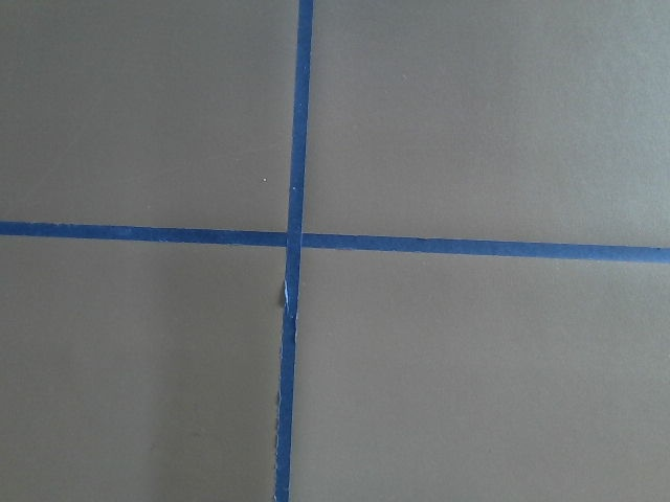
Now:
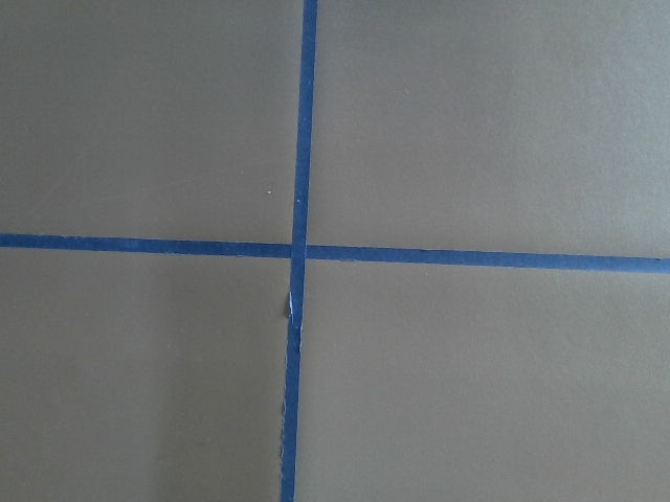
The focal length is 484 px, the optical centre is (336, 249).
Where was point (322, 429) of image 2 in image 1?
[318, 419]
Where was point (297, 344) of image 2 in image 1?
[293, 334]
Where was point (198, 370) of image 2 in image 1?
[192, 360]
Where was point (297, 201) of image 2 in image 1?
[293, 188]
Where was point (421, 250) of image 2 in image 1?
[418, 239]
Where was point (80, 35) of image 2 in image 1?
[72, 18]
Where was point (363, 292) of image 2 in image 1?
[360, 281]
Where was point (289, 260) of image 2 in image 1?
[285, 249]
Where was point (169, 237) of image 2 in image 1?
[162, 225]
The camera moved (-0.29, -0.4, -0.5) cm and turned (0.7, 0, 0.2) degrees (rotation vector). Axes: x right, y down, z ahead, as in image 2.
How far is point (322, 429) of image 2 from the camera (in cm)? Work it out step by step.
Match in image 1: (318, 419)
Lens distortion: small
Without the rotation = (318, 419) rotated by (-0.7, 0, -0.2) degrees = (319, 426)
Disparity in x = 319 - 322 = -3 px, too small to triangulate
Estimated depth ≈ 33.8 cm
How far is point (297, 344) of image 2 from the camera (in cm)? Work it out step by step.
Match in image 1: (293, 334)
Lens distortion: small
Without the rotation = (293, 334) rotated by (-0.7, 0, -0.2) degrees = (293, 340)
Disparity in x = 293 - 297 = -4 px, too small to triangulate
Estimated depth ≈ 34.1 cm
